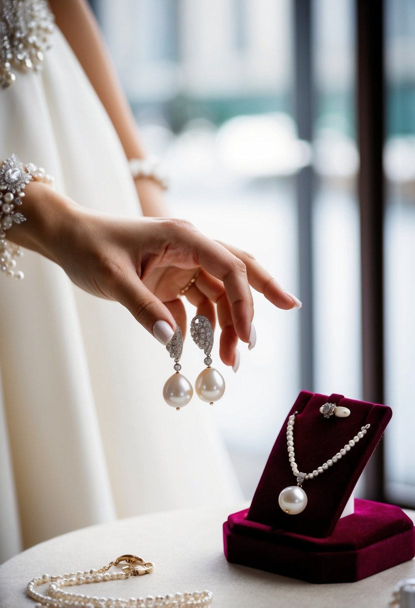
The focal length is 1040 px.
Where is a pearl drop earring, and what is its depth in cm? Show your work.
Location: (209, 375)
Endpoints: (199, 314), (212, 404)
Size in pixels = √((212 - 199)² + (404 - 314)²) = 91 px
True size ≈ 6.5 cm
Depth = focal length × true size / size in pixels = 1040 × 6.5 / 91 = 74.3 cm
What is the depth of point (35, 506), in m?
0.914
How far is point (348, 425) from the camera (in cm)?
73.0
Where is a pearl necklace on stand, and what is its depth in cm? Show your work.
Location: (296, 493)
Endpoints: (280, 506), (366, 425)
Size in pixels = √((366 - 280)² + (506 - 425)²) = 118 px
True size ≈ 8.0 cm
Depth = focal length × true size / size in pixels = 1040 × 8.0 / 118 = 70.5 cm
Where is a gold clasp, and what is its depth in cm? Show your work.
Location: (131, 566)
Endpoints: (99, 568), (153, 565)
Size in pixels = √((153 - 99)² + (568 - 565)²) = 54 px
True size ≈ 3.8 cm
Depth = focal length × true size / size in pixels = 1040 × 3.8 / 54 = 73.2 cm
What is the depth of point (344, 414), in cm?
73.5
